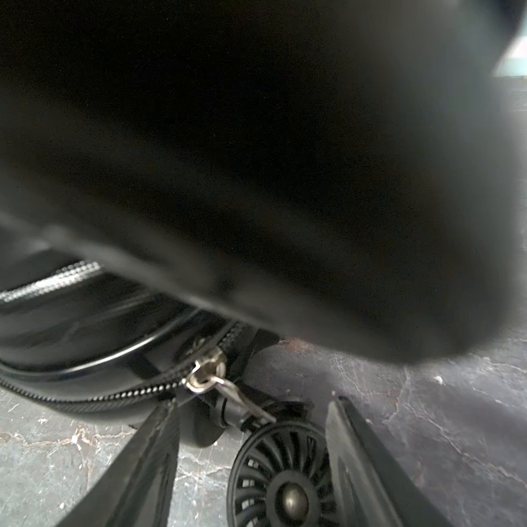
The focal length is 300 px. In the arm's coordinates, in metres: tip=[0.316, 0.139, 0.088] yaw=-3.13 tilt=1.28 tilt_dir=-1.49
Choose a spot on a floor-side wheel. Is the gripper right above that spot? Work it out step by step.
Floor-side wheel: at (279, 481)
Going straight down, the gripper lands at: (274, 455)
Error right in the image ≈ 0.001 m
Error up in the image ≈ -0.008 m
Image right, in the arm's axes = (cos(yaw), sin(yaw)) = (cos(-3.13), sin(-3.13)) = (-1.000, -0.012)
Image up, in the arm's axes = (-sin(yaw), cos(yaw)) = (0.012, -1.000)
Move = error right × image right + error up × image up = 0.001 × (-1.000, -0.012) + (-0.008) × (0.012, -1.000) = (-0.001, 0.008) m
Goal = tip + move = (0.316, 0.139) + (-0.001, 0.008) = (0.315, 0.147) m
Distance to move = √((-0.001)² + 0.008²) = 0.008 m
Lined up (within 0.02 m)? 0.008 < 0.02, so yes
